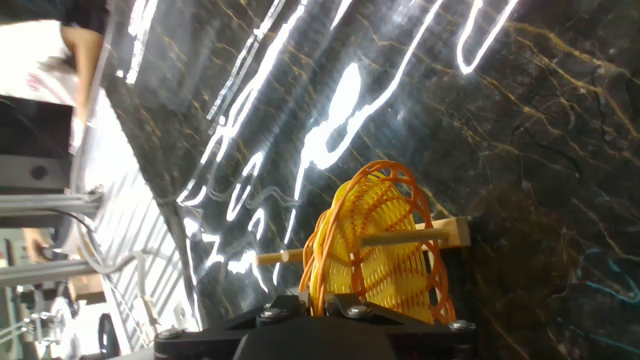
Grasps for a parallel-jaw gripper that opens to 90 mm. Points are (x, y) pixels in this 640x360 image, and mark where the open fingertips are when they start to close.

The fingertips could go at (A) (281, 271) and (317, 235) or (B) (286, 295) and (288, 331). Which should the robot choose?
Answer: A

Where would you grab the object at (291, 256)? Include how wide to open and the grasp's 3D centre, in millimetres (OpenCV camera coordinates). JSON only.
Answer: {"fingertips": [[296, 236], [301, 272]], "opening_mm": 29, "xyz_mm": [-19, 63, 363]}

